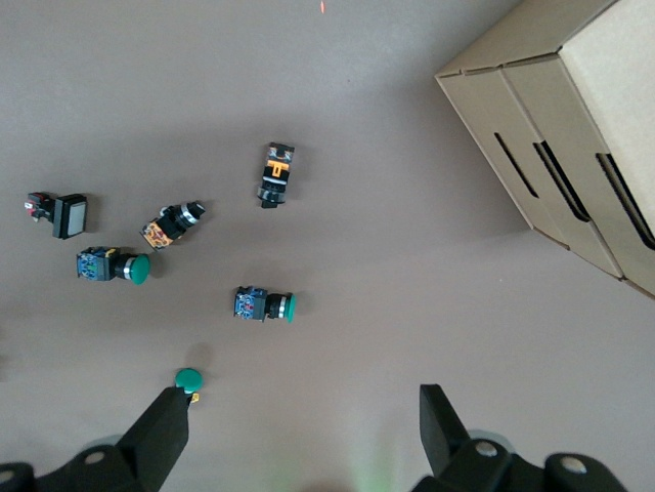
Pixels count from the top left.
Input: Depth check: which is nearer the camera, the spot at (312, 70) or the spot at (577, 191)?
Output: The spot at (577, 191).
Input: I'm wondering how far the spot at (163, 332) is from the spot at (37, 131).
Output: Around 0.294 m.
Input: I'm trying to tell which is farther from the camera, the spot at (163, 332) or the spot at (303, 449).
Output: The spot at (303, 449).
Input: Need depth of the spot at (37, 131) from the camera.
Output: Around 0.457 m.
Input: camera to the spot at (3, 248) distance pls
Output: Around 0.505 m.
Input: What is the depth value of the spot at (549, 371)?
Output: Around 0.614 m.
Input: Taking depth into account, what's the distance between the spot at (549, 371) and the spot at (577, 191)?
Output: Around 0.399 m.
